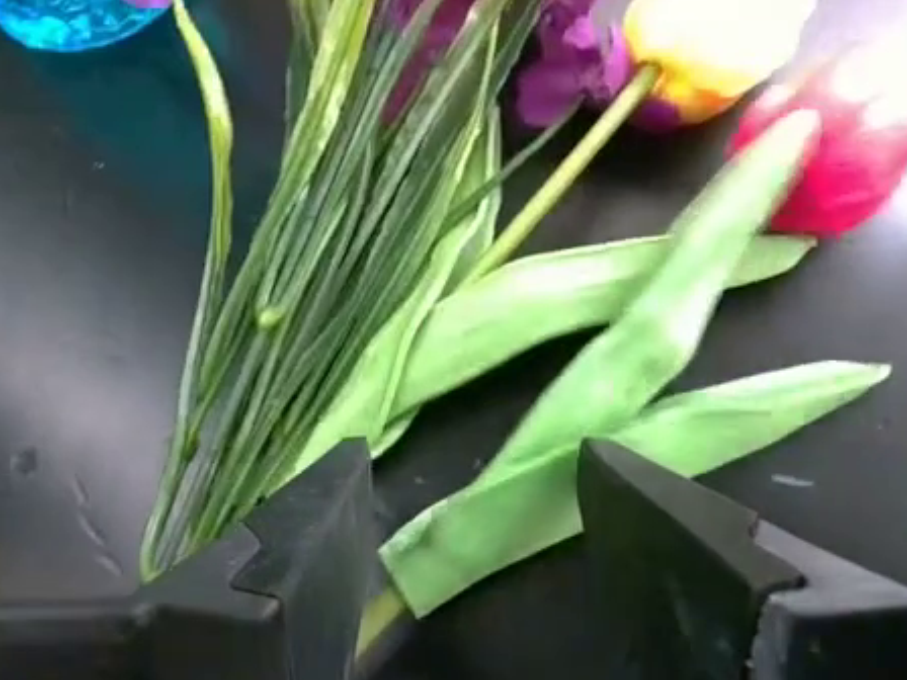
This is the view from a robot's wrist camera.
Operator question: how far should I jog the arm left/right and up/down to center on the red tulip near 853,138?
A. 6 centimeters to the left / 5 centimeters down
B. 6 centimeters to the left / 5 centimeters up
C. 6 centimeters to the right / 5 centimeters down
D. 6 centimeters to the right / 5 centimeters up
D

